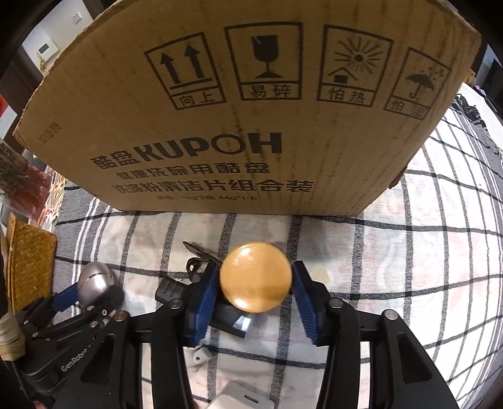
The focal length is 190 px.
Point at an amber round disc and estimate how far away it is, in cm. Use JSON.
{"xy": [256, 277], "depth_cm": 10.2}
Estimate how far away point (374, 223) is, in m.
0.14
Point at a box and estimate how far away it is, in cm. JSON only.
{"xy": [245, 119], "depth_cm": 5.5}
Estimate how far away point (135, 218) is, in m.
0.17
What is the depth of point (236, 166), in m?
0.08
